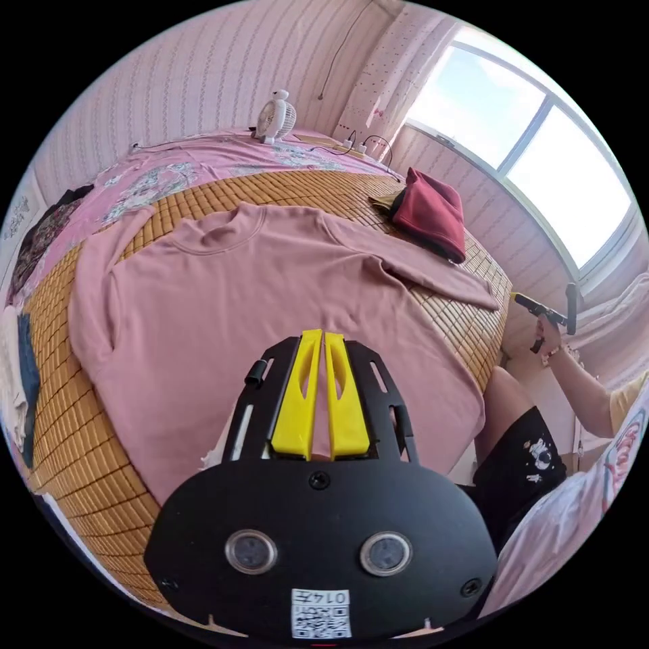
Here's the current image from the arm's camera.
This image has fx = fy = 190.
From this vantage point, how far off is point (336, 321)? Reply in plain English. Looking through the camera, point (336, 321) is about 26.6 centimetres away.
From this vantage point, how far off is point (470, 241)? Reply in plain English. Looking through the camera, point (470, 241) is about 68.0 centimetres away.
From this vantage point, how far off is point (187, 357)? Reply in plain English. Looking through the camera, point (187, 357) is about 18.7 centimetres away.
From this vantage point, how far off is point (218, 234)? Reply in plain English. Looking through the camera, point (218, 234) is about 26.7 centimetres away.
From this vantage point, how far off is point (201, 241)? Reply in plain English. Looking through the camera, point (201, 241) is about 26.2 centimetres away.
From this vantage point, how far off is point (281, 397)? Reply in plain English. Looking through the camera, point (281, 397) is about 7.7 centimetres away.
